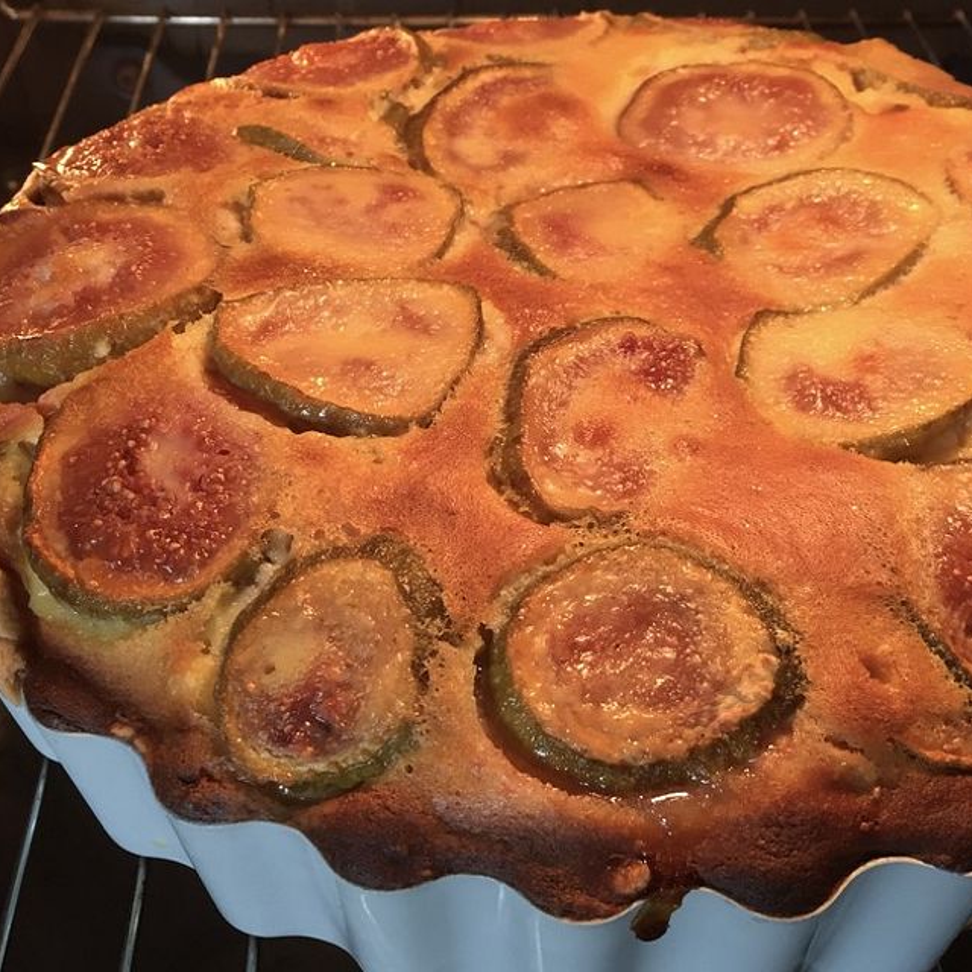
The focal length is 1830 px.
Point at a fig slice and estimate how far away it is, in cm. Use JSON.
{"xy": [643, 669], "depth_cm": 30.0}
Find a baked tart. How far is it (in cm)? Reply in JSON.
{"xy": [612, 460], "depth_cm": 33.0}
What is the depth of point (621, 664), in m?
0.300
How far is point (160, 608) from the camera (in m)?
0.310
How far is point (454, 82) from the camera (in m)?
0.415
